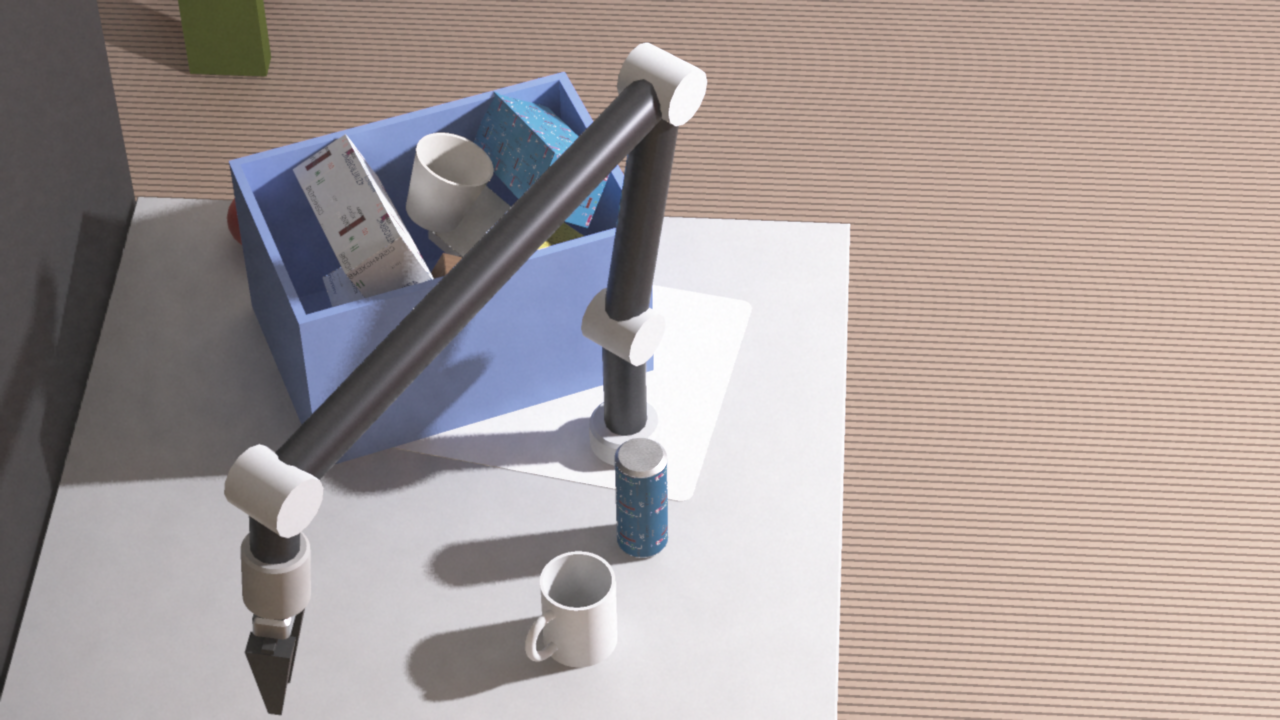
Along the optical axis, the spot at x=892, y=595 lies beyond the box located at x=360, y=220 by 79 cm.
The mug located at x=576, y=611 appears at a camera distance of 278 cm.
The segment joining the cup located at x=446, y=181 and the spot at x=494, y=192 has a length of 22 cm.
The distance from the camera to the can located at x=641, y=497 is 286 cm.
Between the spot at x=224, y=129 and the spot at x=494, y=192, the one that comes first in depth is the spot at x=494, y=192.
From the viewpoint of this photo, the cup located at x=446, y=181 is 299 cm away.
